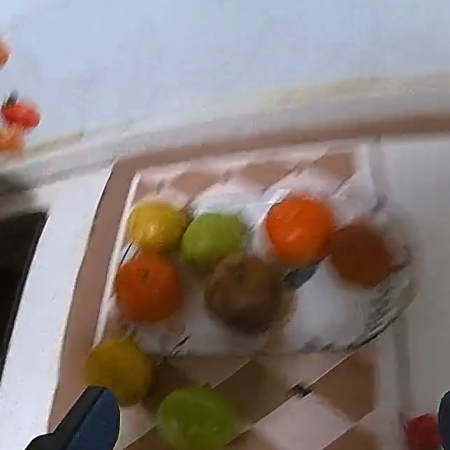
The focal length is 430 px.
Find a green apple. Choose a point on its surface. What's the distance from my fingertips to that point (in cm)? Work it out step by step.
Where the fingertips would meet: pixel (280, 390), depth ≈ 12.9 cm
Green apple: pixel (211, 236), depth ≈ 37.3 cm
Forward = object depth - fingertip depth = 37.3 - 12.9 = 24.4 cm
Right of the fingertips ≈ -5.8 cm
Down from the fingertips ≈ -6.6 cm
Straight-line distance = √(forward² + right² + down²) = √(24.4² + (-5.8)² + (-6.6)²) = 25.9 cm
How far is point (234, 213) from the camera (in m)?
0.420
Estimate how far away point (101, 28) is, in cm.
37.1
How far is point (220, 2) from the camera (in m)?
0.356
